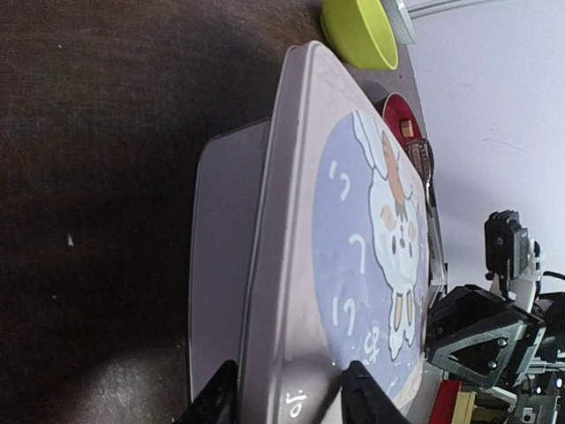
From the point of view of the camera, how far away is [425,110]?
2.291ft

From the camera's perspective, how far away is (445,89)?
653 mm

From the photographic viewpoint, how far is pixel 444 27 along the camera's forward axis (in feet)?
1.998

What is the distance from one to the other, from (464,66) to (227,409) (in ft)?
2.773

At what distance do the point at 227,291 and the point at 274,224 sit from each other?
37 millimetres

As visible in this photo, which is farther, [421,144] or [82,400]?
[421,144]

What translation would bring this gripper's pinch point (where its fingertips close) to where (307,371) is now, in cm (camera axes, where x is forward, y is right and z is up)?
(-1.2, 0.4, 0.8)

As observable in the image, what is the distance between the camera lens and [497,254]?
0.206 meters

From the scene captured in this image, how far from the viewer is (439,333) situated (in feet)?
0.748

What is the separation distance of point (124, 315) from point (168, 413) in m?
0.054

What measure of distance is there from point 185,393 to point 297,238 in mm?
101

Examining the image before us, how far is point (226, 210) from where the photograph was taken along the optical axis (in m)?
0.113

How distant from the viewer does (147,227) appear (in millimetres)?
116

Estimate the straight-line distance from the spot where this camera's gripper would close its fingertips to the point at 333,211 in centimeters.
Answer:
5.8

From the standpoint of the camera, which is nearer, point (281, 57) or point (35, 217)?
point (35, 217)

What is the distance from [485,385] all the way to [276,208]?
230mm

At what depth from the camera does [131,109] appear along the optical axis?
110 mm

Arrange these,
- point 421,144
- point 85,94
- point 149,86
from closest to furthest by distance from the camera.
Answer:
point 85,94
point 149,86
point 421,144

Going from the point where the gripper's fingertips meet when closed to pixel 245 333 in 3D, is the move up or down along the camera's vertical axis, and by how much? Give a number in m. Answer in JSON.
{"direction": "up", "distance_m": 0.022}

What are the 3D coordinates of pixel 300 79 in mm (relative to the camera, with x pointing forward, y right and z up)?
(97, 4, 50)

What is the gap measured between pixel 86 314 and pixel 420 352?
216 millimetres

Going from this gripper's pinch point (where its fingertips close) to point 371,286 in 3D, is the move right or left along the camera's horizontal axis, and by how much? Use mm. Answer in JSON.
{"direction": "right", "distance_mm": 33}

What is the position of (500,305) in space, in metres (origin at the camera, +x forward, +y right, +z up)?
(0.201, 0.177, -0.071)

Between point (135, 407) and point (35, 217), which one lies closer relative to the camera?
point (35, 217)

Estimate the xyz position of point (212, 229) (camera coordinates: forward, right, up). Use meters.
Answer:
(0.115, -0.031, -0.003)

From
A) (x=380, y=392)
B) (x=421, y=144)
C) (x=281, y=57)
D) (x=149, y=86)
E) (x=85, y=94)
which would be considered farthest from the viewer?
(x=421, y=144)

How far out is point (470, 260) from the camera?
27.39 inches
